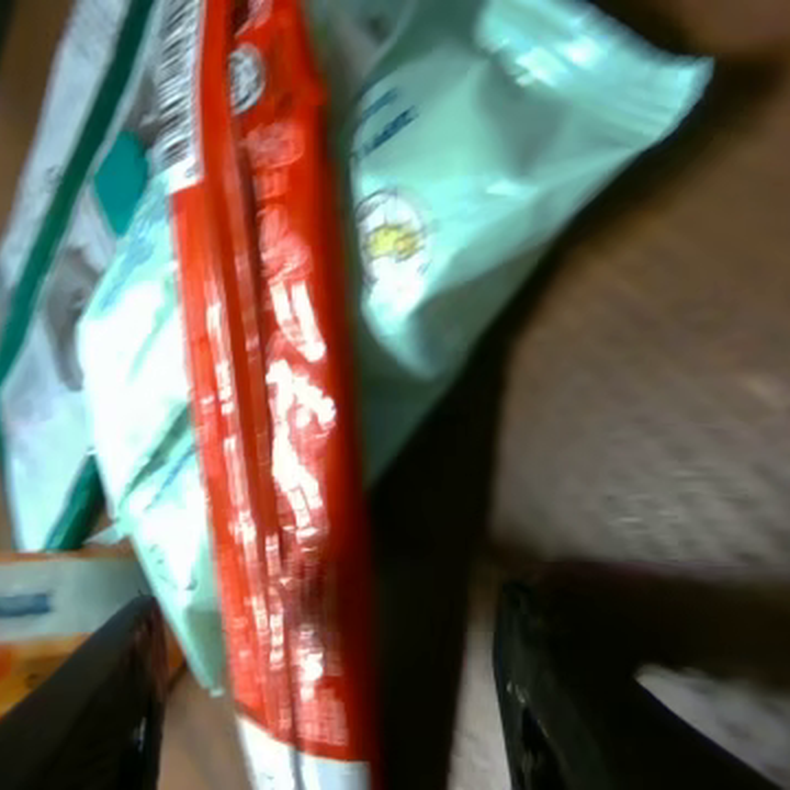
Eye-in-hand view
Which way and how far, on each of its three axes, should the hand travel to reach the barcode at 178,69? A rough figure will do. Write numbers in words.
Left by one inch / up by three inches / forward by two inches
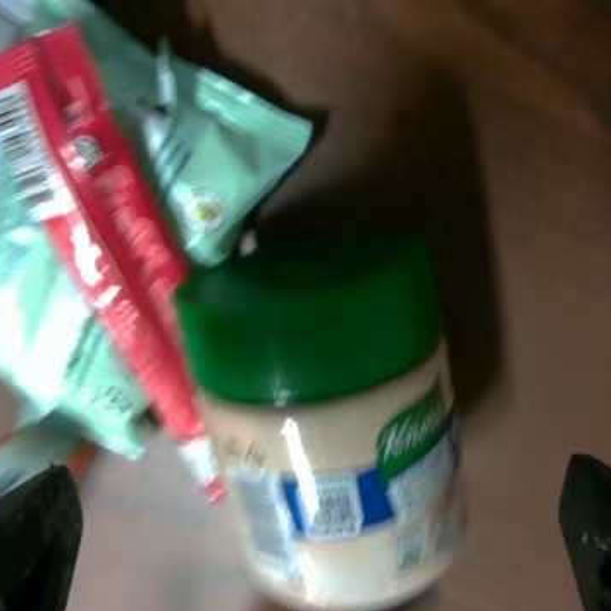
Which way and how far, on each of its three axes, should the hand travel to reach the red stick packet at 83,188? A rough figure will do. Write numbers in words.
Left by two inches / up by two inches / forward by three inches
